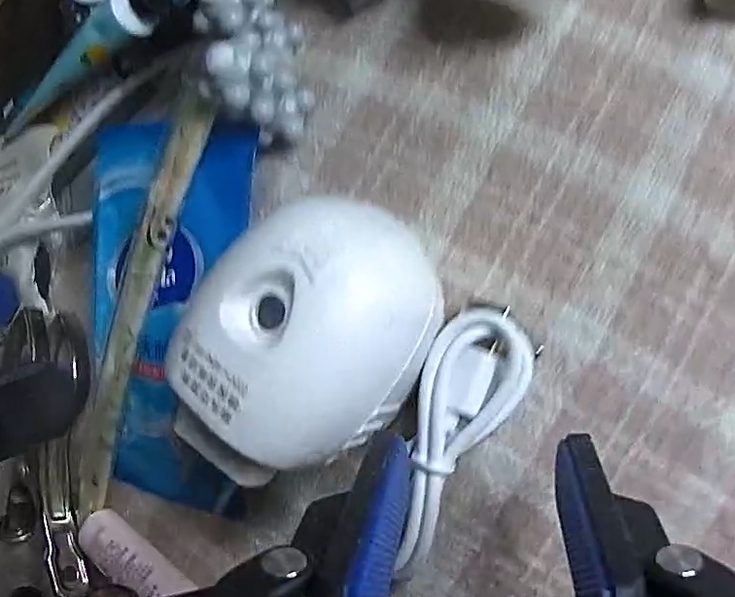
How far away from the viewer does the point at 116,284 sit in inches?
7.87

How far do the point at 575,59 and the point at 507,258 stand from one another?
0.066 metres

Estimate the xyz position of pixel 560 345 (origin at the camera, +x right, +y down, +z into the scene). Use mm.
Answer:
(52, 13, 158)

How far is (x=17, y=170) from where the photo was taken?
0.248m

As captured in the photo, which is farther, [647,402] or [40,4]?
[40,4]

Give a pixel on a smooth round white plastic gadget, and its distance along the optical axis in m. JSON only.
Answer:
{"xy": [310, 351], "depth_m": 0.132}

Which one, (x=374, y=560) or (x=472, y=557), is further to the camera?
(x=472, y=557)

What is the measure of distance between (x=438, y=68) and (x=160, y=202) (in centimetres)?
9.9

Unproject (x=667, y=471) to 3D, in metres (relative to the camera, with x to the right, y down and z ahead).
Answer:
(0.079, 0.047, 0.141)

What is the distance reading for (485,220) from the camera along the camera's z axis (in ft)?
0.561

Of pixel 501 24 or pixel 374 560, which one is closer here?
pixel 374 560

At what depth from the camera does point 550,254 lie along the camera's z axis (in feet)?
0.531

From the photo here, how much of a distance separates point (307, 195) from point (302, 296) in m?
0.072

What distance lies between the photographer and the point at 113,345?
20.0cm

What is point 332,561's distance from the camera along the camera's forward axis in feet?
0.275

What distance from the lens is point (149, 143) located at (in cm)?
19.6

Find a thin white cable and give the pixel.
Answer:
[469,393]

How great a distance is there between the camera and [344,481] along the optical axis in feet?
0.587

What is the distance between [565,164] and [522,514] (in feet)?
0.331
